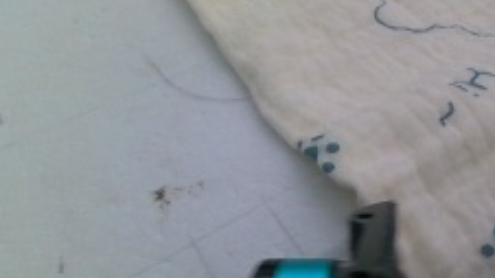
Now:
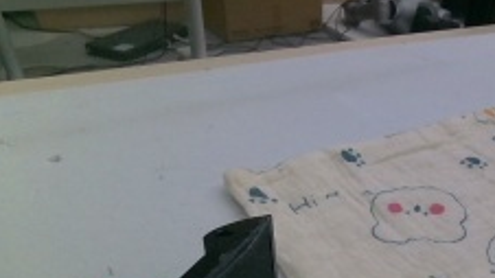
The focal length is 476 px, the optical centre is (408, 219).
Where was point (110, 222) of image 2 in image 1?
[1, 42]
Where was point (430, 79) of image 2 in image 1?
out of view
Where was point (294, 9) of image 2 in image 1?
out of view
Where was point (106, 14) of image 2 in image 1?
out of view
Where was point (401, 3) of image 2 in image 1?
out of view
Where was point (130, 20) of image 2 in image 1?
out of view
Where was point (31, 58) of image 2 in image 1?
out of view
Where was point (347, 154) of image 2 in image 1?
out of view
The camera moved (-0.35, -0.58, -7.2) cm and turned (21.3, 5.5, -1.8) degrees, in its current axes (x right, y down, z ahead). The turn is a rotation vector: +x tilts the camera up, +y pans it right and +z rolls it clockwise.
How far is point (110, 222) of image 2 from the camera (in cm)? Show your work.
Match in image 1: (1, 42)
Lens distortion: small
Without the rotation = (1, 42) rotated by (-21.3, -5.5, 1.8) degrees = (-48, 206)
Shift in x = -48 - 110 = -158 px
Pixels from centre = -48 - 408 = -456 px
Depth = (focal length * move right - pixels from centre * move ahead) / shift = (476 * (-0.35) - (-456) * (-7.2)) / (-158) = (-166.6 - 3283.2) / (-158) = -3449.8 / (-158) = 21.8 cm
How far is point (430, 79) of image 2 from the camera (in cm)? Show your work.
Match in image 1: out of view, so can't triangulate
Depth ≈ 41.3 cm
